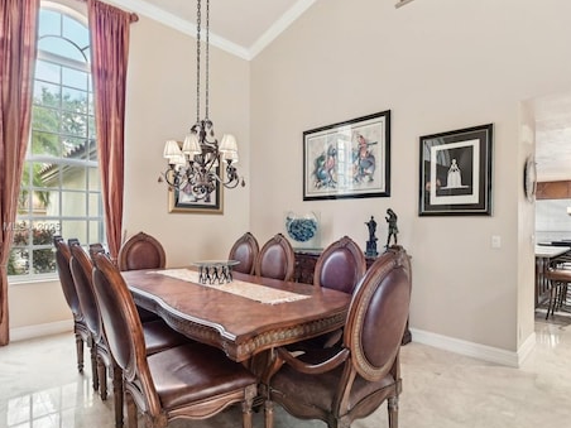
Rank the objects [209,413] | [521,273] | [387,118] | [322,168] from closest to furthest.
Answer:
[209,413], [521,273], [387,118], [322,168]

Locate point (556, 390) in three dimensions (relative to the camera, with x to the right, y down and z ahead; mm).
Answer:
(1993, 1299, 2466)

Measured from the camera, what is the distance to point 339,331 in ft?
7.83

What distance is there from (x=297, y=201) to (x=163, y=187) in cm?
180

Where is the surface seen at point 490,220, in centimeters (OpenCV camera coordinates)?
(187, 6, 314)

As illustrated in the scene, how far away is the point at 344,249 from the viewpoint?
8.51 feet

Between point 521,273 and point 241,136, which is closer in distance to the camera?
point 521,273

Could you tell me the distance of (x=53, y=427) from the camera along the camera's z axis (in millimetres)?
2154

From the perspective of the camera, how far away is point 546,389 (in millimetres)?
2494

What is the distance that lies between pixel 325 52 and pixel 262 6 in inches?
42.6

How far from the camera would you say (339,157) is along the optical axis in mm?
4428

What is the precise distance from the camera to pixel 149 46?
4.74 meters

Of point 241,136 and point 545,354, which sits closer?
point 545,354

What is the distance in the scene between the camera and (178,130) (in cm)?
492

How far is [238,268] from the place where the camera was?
3.52 metres

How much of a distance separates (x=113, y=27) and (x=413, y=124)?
3.63 metres

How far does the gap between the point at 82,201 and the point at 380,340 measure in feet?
13.3

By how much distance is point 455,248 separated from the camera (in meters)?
3.36

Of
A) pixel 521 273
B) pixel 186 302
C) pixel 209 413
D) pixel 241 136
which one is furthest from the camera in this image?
pixel 241 136

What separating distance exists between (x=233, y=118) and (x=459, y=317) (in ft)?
13.7

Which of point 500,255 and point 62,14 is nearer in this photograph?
point 500,255

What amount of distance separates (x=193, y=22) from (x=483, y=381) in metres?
5.34

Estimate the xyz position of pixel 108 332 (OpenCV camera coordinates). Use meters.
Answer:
(-0.87, 0.59, 1.79)
